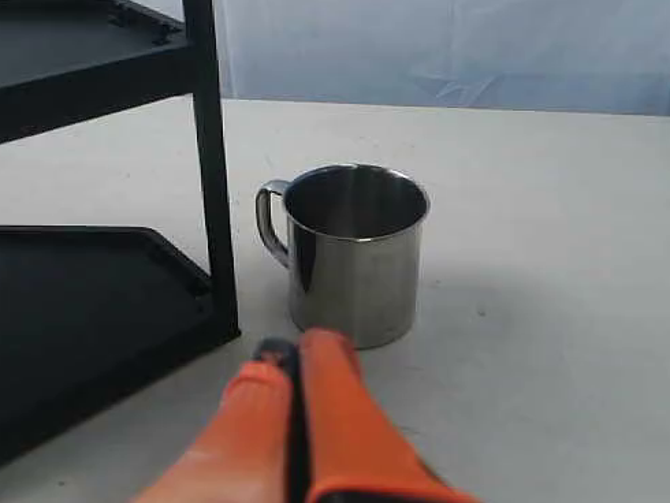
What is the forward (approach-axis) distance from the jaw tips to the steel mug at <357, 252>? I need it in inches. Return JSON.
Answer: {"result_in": 8.8}
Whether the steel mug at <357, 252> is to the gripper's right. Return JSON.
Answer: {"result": true}
